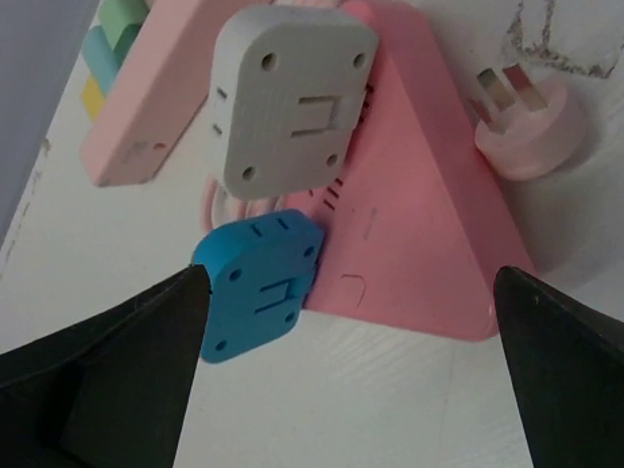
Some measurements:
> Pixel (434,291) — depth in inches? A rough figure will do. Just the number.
8
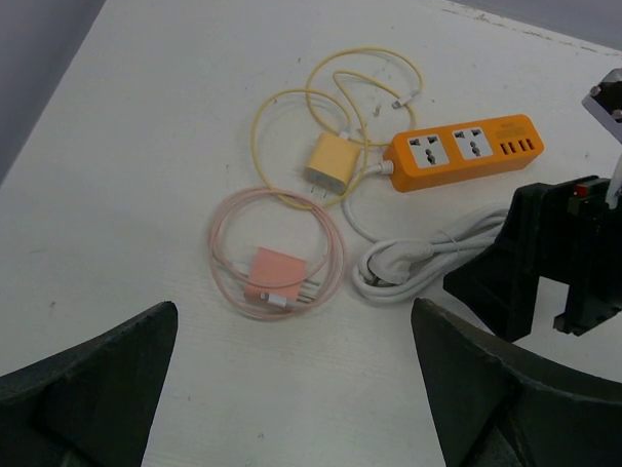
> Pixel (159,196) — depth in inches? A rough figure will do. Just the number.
14
